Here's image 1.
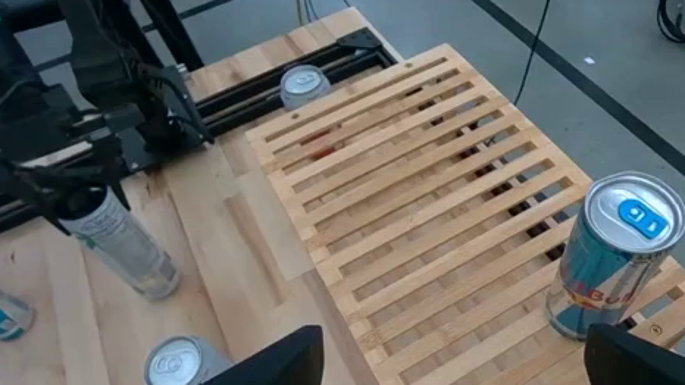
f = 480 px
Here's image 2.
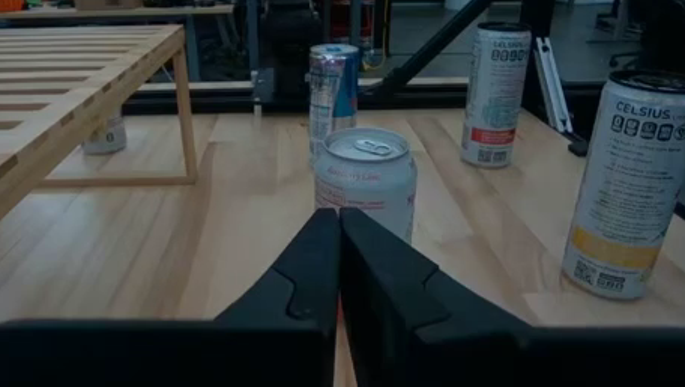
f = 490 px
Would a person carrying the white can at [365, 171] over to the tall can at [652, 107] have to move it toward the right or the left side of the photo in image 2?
right
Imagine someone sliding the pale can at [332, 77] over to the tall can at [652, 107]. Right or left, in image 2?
right
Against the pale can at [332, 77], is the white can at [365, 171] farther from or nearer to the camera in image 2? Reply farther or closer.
closer
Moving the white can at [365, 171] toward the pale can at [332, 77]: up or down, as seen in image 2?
up
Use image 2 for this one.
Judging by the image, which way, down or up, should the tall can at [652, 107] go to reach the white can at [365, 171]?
down
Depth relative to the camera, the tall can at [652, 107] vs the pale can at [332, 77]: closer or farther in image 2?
closer
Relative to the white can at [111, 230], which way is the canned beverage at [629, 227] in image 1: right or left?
right
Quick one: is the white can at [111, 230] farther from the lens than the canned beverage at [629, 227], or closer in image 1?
farther
